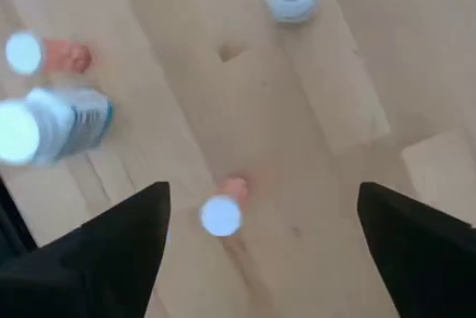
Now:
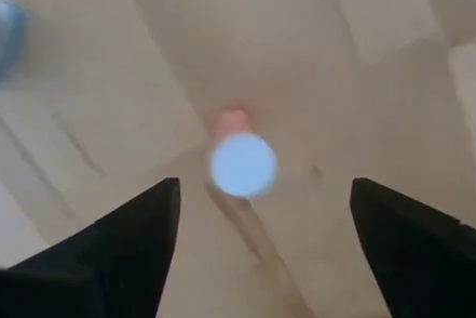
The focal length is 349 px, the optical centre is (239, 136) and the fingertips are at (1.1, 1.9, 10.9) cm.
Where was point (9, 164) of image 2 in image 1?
[95, 197]
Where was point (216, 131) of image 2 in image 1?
[223, 191]
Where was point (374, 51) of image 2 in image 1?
[340, 145]
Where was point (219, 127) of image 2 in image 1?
[226, 188]
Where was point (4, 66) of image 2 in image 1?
[101, 136]
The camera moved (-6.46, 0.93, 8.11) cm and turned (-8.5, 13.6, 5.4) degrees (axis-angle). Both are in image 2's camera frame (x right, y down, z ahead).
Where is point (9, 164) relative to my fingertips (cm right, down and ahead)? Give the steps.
Same point in image 1: (95, 197)
Lens distortion: small, but there's too little parallax to triangulate reliably
Depth: about 19.7 cm
Right of the camera = (x - centre x) * depth / focal length = (9 - 239) * 19.7 / 349 = -13.0 cm
Down from the camera = (y - centre y) * depth / focal length = (164 - 136) * 19.7 / 349 = 1.6 cm
Offset = (right, down, depth) - fingertips = (-13.0, 1.6, 19.7) - (1.1, 1.9, 10.9) = (-14.1, -0.3, 8.8) cm
If I closed now, would that point be between the fingertips? no
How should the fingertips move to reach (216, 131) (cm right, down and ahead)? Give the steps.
Same point in image 1: (223, 191)
Lens distortion: small
Corrected for the turn = (223, 191) rotated by (8.5, -13.6, -5.4) degrees = (141, 145)
Disparity in x = 141 - 216 = -75 px
Pixels from centre = 141 - 239 = -98 px
Depth = (focal length * move right - pixels from centre * move ahead) / disparity = (349 * (-6.46) - (-98) * 8.11) / (-75) = (-2254.54 - (-794.78)) / (-75) = -1459.76 / (-75) = 19.5 cm
Right of the camera = (x - centre x) * depth / focal length = (216 - 239) * 19.5 / 349 = -1.3 cm
Down from the camera = (y - centre y) * depth / focal length = (131 - 136) * 19.5 / 349 = -0.3 cm
Offset = (right, down, depth) - fingertips = (-1.3, -0.3, 19.5) - (1.1, 1.9, 10.9) = (-2.4, -2.2, 8.6) cm
If I closed now, would that point be between the fingertips? no
